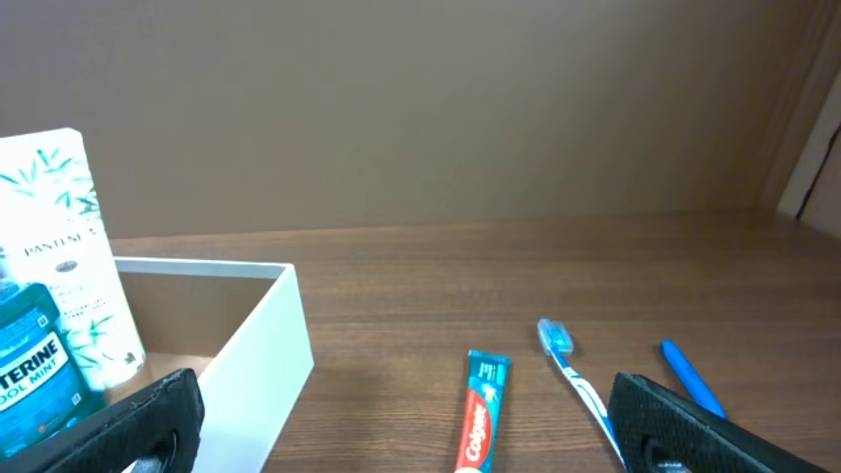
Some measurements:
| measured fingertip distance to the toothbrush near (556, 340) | 12.1 inches |
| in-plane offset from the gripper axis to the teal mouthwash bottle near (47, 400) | left 9.1 inches, then down 5.2 inches |
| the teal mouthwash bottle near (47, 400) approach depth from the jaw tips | 4.9 inches |
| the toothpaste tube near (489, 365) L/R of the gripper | right |
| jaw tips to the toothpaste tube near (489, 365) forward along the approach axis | 7.9 inches |
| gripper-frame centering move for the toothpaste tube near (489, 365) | right 2.3 inches, then down 6.7 inches |
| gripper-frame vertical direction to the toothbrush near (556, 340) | down |
